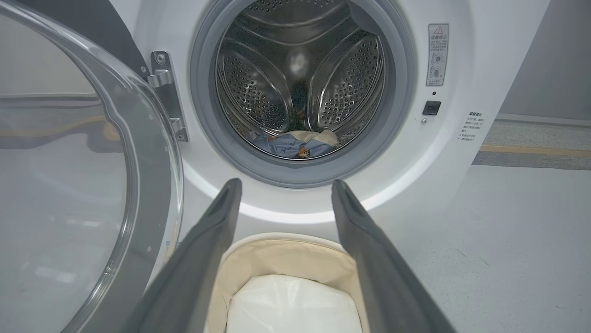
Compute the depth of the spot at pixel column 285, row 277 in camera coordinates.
around 50.3 cm
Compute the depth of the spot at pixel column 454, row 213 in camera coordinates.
around 82.4 cm
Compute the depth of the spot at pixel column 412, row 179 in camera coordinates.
around 39.4 cm
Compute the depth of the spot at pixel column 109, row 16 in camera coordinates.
around 21.8 cm
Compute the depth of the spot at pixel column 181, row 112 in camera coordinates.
around 34.1 cm
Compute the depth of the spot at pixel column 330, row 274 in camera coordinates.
around 47.8 cm
